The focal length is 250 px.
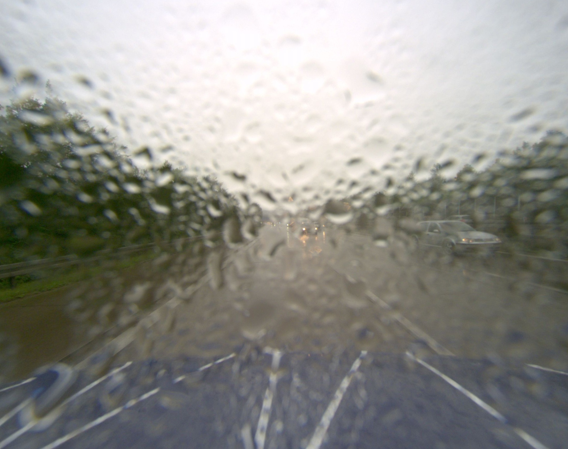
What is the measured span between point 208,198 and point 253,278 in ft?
103

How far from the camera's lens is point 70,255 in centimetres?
1218

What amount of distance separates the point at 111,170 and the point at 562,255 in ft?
72.2

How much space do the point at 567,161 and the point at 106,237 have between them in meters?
54.6

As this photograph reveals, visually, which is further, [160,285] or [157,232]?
[157,232]

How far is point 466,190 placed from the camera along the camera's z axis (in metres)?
49.6

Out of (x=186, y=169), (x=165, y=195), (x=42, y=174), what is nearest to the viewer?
(x=42, y=174)

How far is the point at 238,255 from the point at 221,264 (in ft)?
9.78

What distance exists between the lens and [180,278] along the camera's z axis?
801 cm

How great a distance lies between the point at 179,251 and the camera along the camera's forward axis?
14.8m

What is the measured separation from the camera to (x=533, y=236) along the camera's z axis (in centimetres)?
1112

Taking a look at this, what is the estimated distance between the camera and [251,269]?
916 cm

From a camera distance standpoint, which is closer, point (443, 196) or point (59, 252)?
point (59, 252)

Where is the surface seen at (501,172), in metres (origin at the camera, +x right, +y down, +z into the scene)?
(36.97, -8.87, 43.43)

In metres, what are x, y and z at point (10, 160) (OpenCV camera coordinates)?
(-12.04, -2.81, 10.80)

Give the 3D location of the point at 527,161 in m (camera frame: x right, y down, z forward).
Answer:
(36.41, -9.34, 38.25)

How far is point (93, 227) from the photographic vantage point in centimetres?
1376

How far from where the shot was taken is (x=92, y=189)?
14369 millimetres

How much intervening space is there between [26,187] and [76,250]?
4.08 metres

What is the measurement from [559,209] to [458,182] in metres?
33.2

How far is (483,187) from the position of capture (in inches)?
1777

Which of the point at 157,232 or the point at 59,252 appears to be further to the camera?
the point at 157,232

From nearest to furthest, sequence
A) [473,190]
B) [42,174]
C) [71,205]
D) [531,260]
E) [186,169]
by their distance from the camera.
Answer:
[531,260] < [42,174] < [71,205] < [186,169] < [473,190]
